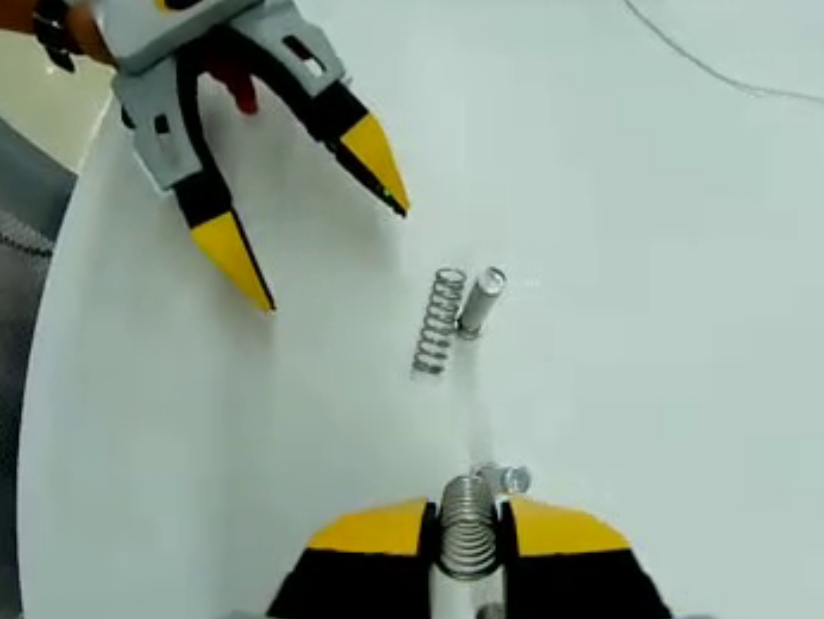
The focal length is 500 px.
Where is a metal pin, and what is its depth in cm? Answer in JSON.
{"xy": [489, 284], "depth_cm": 19.8}
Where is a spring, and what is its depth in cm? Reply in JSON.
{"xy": [429, 355], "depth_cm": 23.9}
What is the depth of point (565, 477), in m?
0.23
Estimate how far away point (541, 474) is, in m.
0.22
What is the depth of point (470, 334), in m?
0.24
